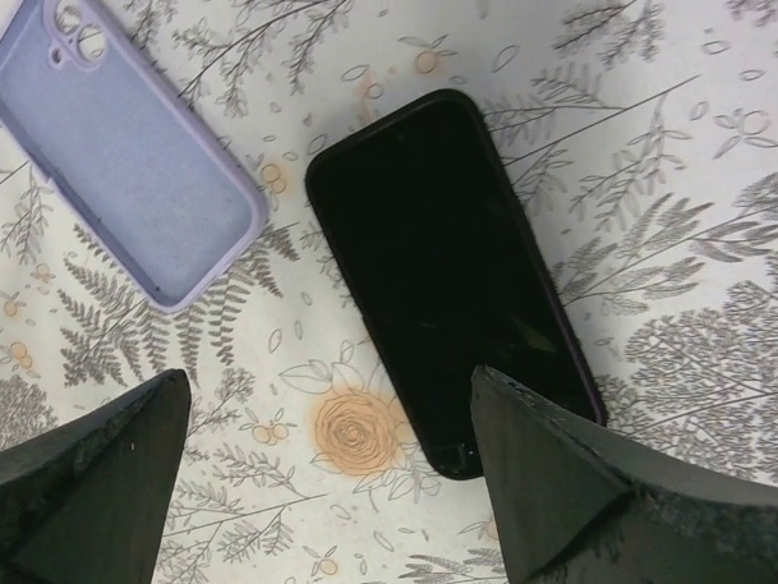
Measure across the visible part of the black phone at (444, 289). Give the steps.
Real size: about 7.3 cm
Opposite edges: (367, 325), (536, 249)
Size in pixels = sqrt((536 - 367)^2 + (325 - 249)^2) = 185 px
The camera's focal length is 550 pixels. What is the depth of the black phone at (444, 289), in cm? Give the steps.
Distance from the camera = focal length * real size / size in pixels = 550 * 7.3 / 185 = 21.7 cm
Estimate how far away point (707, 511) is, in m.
0.056
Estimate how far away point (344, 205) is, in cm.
22.5
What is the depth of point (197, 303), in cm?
26.8
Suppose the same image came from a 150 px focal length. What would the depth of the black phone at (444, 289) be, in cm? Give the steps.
Distance from the camera = focal length * real size / size in pixels = 150 * 7.3 / 185 = 5.9 cm
